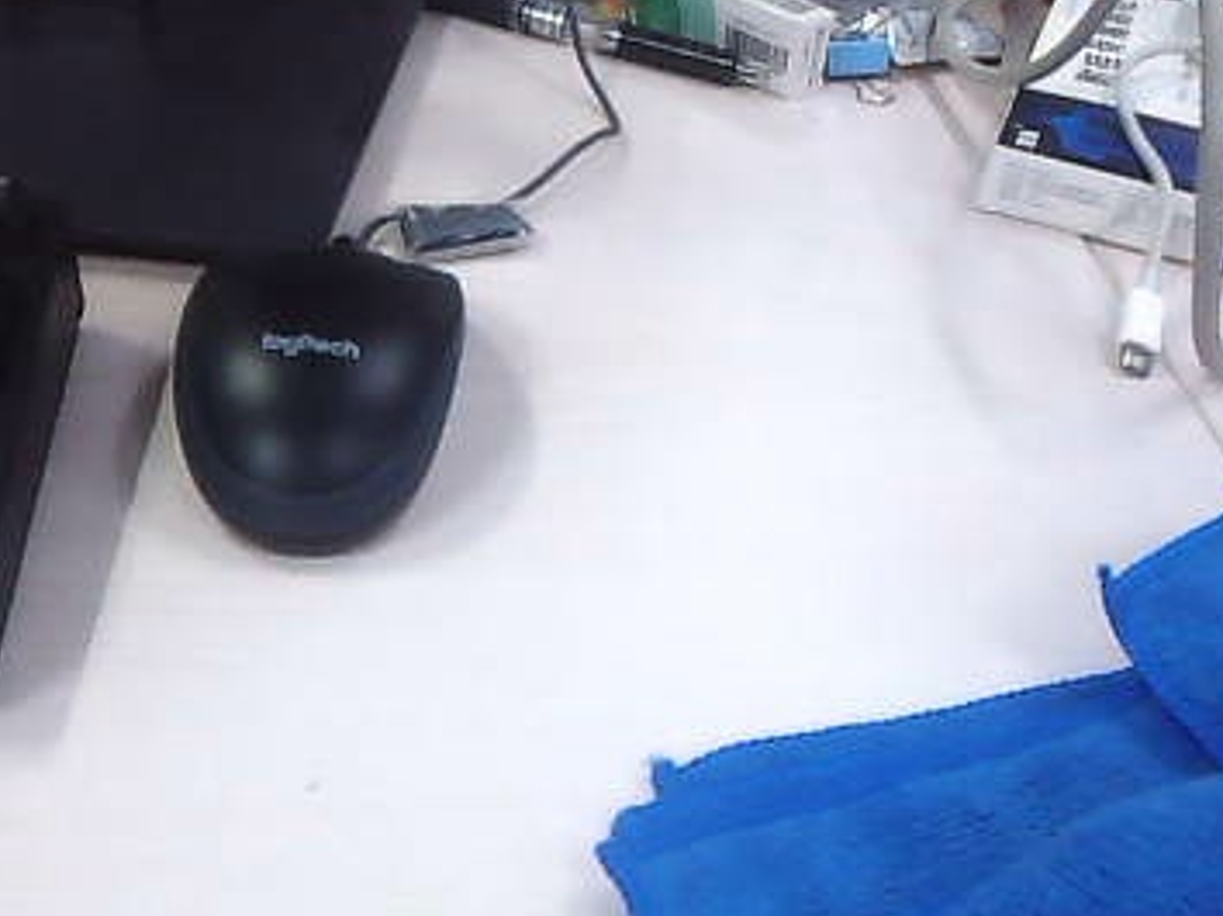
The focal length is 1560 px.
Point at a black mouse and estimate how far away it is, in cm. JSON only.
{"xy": [319, 361], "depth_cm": 32.4}
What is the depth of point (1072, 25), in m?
0.576
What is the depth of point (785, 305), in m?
0.436
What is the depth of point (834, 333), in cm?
42.6
